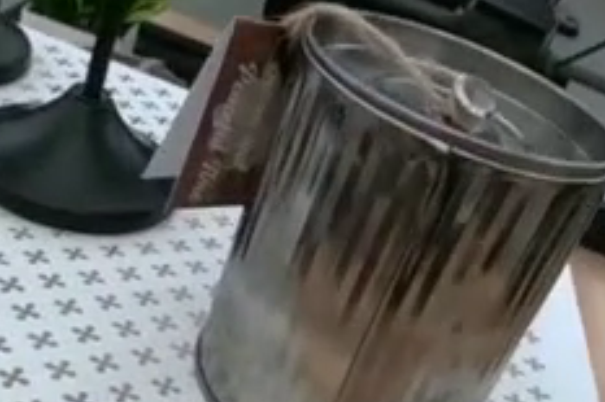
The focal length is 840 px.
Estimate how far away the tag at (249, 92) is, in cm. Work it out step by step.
Real size ≈ 4.9 cm
Endpoints: (186, 205), (284, 31)
Apparent size = √((284 − 186)² + (205 − 31)²) = 200 px
Depth = focal length × real size ÷ apparent size = 840 × 4.9 ÷ 200 = 20.6 cm
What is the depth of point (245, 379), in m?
0.197
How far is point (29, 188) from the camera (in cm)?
24.3
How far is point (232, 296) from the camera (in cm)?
19.9
